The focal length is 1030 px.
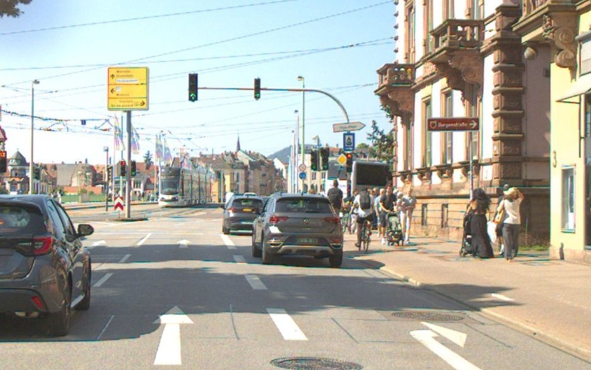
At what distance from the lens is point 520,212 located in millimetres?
23976

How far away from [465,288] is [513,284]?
33.5 inches

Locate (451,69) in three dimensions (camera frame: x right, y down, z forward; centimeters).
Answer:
(488, -348, 3305)

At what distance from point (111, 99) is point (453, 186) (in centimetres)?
2717

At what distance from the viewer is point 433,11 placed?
37.8 metres

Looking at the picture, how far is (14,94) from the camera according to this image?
40.0m

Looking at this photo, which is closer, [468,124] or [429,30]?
[468,124]

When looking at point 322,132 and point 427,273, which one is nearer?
point 427,273

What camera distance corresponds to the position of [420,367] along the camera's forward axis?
9369 mm

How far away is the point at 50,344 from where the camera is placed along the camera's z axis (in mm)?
10004

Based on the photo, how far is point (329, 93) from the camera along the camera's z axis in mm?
44549

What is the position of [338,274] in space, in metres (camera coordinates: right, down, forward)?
(0.81, 1.65, 20.03)

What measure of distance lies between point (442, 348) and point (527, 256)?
14755mm

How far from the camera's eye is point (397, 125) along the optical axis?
1735 inches

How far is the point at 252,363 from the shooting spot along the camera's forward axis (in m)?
9.08

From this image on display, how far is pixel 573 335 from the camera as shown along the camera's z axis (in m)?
11.8

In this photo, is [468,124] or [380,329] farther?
[468,124]

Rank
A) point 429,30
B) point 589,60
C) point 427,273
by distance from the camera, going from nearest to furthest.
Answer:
point 427,273 → point 589,60 → point 429,30

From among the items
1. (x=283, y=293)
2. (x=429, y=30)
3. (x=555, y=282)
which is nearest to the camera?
(x=283, y=293)

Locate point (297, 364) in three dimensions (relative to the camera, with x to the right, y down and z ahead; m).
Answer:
(0.02, 1.52, 9.14)

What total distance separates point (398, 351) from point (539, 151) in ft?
66.8

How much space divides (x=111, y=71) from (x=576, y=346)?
47.7 meters

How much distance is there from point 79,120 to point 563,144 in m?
40.2
